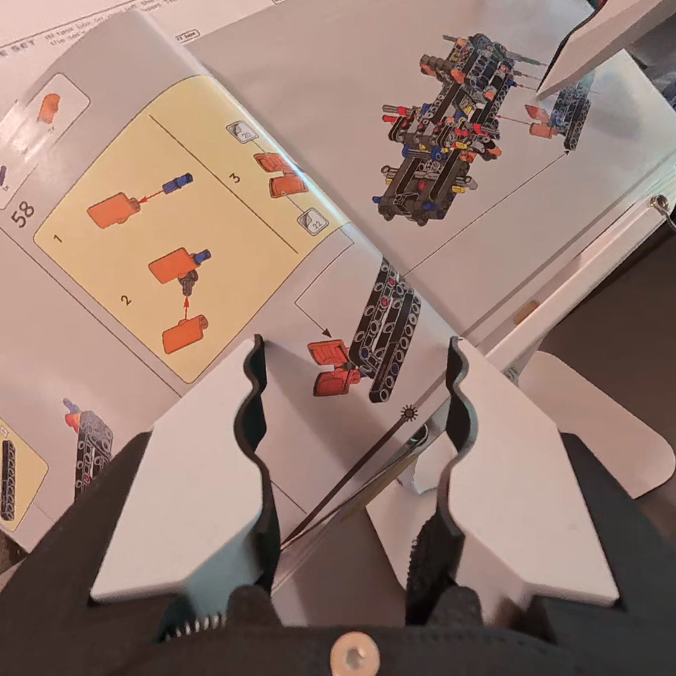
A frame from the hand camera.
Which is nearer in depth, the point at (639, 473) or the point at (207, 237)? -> the point at (207, 237)
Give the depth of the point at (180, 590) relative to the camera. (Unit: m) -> approx. 0.058 m
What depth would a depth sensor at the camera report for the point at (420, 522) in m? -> approx. 0.299 m
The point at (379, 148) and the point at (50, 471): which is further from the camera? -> the point at (379, 148)
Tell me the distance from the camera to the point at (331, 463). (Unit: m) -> approx. 0.141 m
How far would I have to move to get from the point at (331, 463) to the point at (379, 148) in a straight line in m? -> approx. 0.150 m
